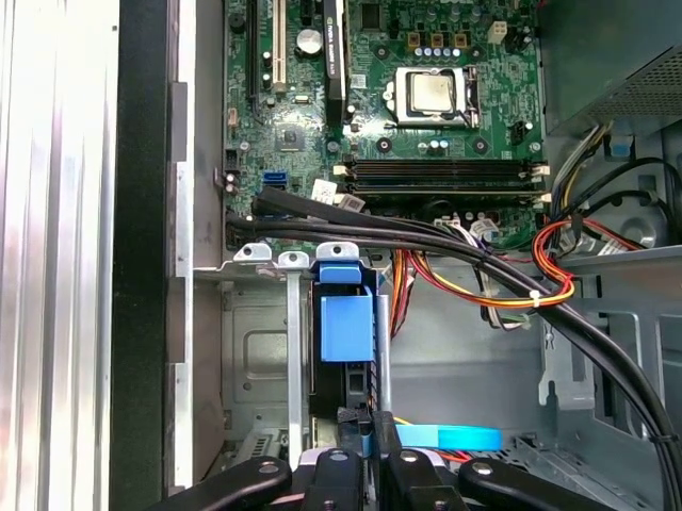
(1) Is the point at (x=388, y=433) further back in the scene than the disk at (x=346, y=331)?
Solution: no
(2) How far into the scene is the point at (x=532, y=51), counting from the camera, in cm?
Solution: about 33.4 centimeters
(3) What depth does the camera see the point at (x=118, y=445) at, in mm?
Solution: about 146 millimeters
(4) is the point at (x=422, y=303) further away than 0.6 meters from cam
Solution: no
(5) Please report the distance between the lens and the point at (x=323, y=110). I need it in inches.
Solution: about 12.7 inches
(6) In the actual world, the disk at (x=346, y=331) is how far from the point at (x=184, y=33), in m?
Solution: about 0.135 meters
